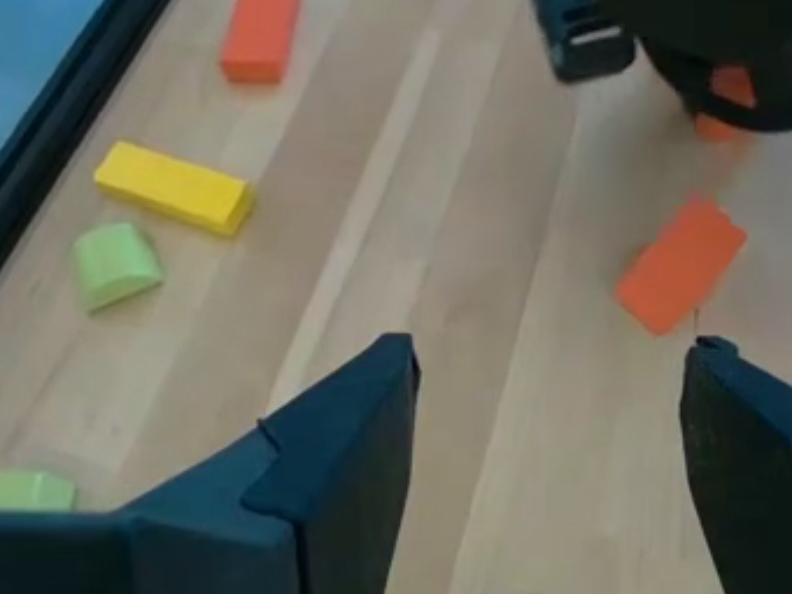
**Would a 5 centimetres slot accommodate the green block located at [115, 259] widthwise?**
yes

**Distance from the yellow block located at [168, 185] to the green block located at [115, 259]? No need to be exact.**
4 centimetres

